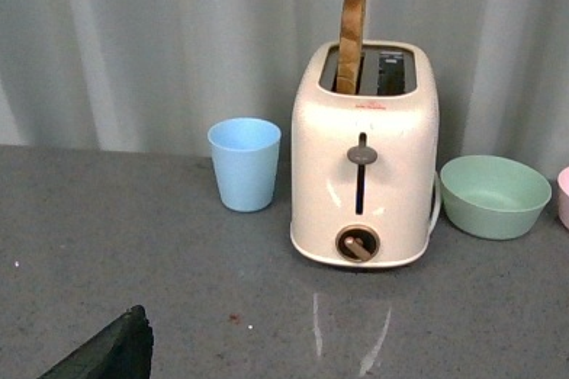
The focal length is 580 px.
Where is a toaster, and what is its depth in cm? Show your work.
Location: (363, 147)
Endpoints: (291, 153), (435, 155)
Span in pixels = √((435 - 291)² + (155 - 153)²) = 144 px
Physical span ≈ 12.4 cm
Distance from the camera = focal length × physical span / span in pixels = 580 × 12.4 / 144 = 49.9 cm
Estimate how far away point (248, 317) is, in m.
0.50
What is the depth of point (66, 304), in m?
0.51
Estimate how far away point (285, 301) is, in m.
0.52
